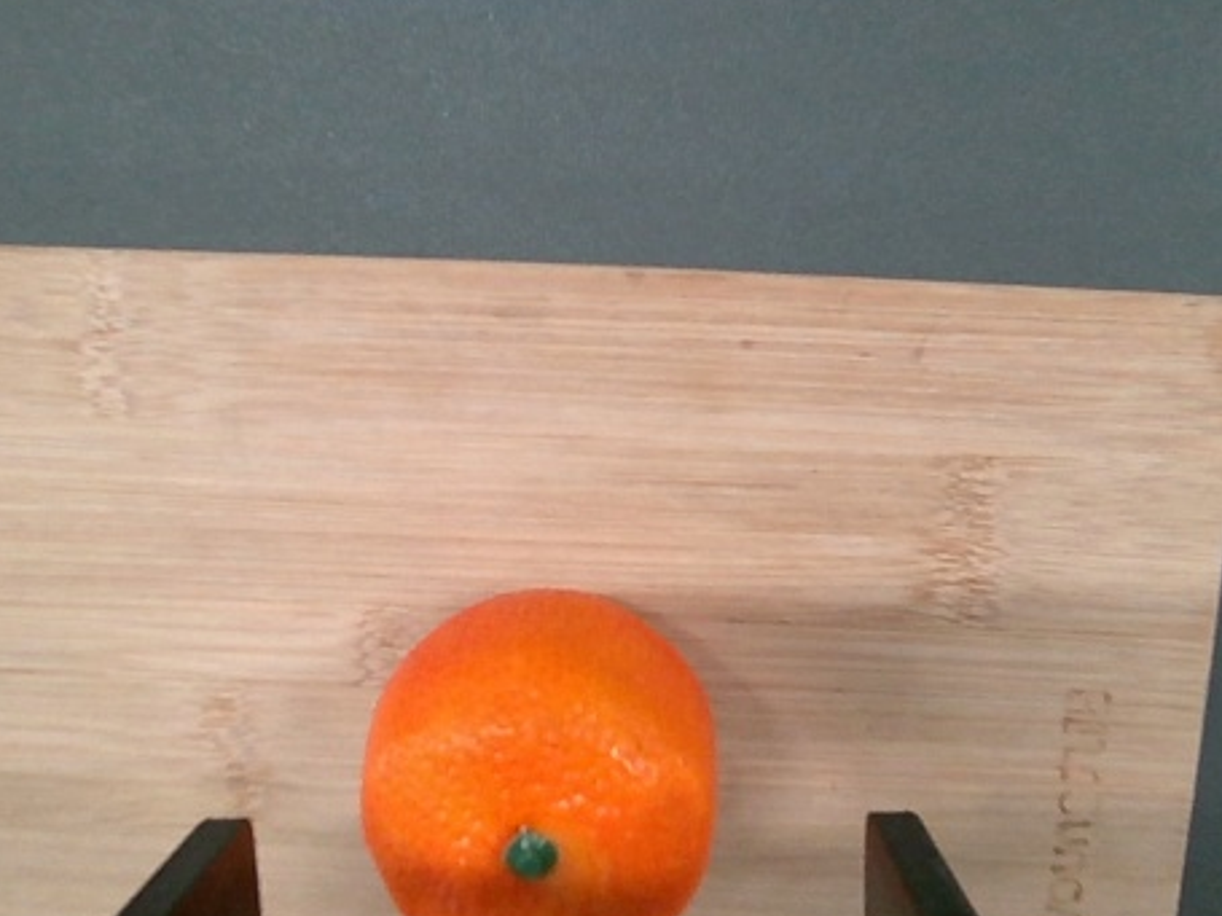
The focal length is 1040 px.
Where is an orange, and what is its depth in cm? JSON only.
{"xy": [543, 758], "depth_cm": 17.3}
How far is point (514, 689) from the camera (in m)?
0.18
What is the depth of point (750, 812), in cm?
23.0
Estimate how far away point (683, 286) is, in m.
0.21
